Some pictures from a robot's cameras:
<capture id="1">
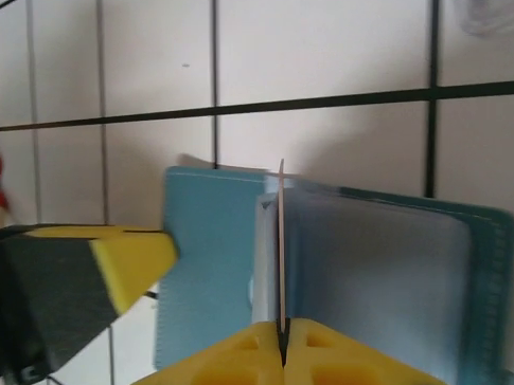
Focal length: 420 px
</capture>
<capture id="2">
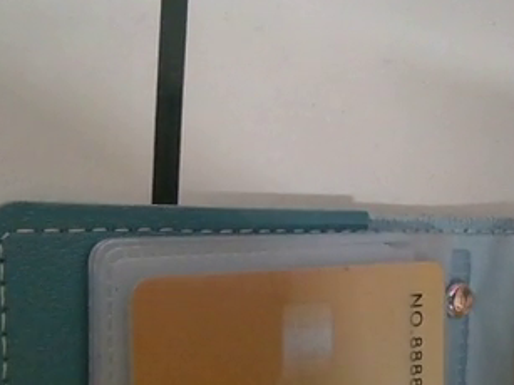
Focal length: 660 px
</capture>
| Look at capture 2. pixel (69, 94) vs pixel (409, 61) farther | pixel (409, 61) |
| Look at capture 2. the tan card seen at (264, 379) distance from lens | 9 centimeters |
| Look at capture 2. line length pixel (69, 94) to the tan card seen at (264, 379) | 5 centimeters |
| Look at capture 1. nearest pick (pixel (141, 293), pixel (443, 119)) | pixel (443, 119) |
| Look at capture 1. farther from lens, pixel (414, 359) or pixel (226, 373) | pixel (414, 359) |
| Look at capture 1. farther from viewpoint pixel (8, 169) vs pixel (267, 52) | pixel (8, 169) |
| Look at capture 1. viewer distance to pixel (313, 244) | 16 centimeters |
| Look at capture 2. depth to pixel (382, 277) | 10 centimeters |
